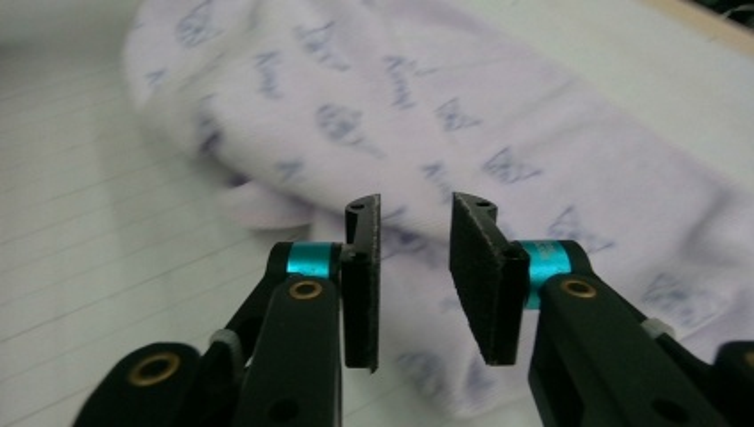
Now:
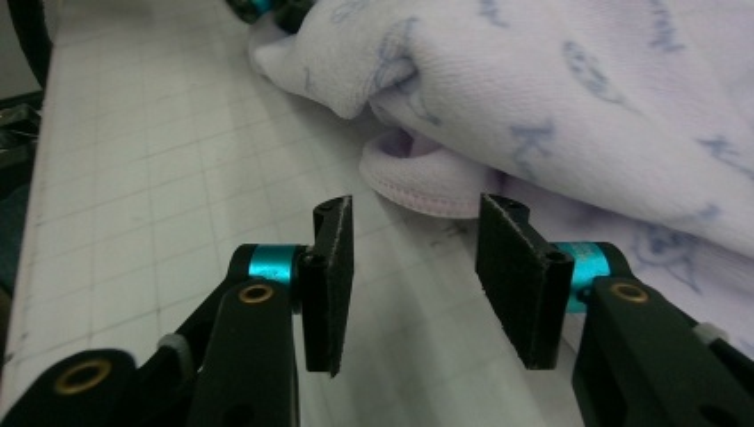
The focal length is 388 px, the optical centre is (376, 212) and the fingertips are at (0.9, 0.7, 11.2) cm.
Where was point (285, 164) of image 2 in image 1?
[169, 198]
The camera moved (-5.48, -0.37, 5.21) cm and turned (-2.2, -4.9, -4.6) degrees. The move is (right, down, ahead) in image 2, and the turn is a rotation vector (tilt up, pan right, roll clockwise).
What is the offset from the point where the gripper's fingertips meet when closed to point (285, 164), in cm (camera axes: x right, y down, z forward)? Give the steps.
In image 1: (169, 198)
Lens distortion: small
Without the rotation = (169, 198) rotated by (2.2, 4.9, 4.6) degrees = (212, 169)
Disparity in x = 212 - 285 = -73 px
Pixels from centre = 212 - 376 = -164 px
Depth = (focal length · move right - pixels from centre · move ahead) / disparity = (388 · (-5.48) - (-164) · 5.21) / (-73) = (-2126.24 - (-854.44)) / (-73) = -1271.8 / (-73) = 17.4 cm
Right of the camera = (x - centre x) · depth / focal length = (285 - 376) · 17.4 / 388 = -4.1 cm
Down from the camera = (y - centre y) · depth / focal length = (164 - 212) · 17.4 / 388 = -2.2 cm
Offset = (right, down, depth) - fingertips = (-4.1, -2.2, 17.4) - (0.9, 0.7, 11.2) = (-5.0, -2.9, 6.2) cm
Would closing now pinch that exact spot? no
